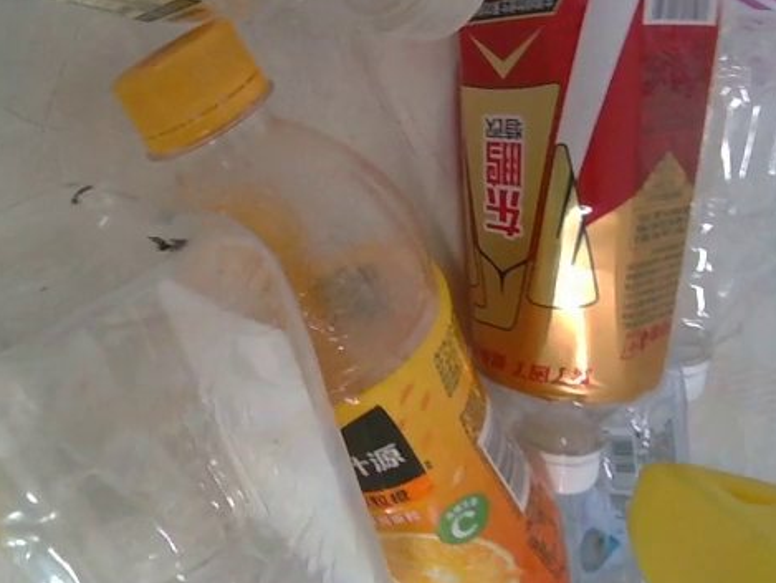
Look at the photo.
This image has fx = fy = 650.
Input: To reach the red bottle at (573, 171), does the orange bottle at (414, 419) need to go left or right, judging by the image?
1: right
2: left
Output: 1
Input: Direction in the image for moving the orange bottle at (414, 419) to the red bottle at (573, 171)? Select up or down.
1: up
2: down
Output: 1
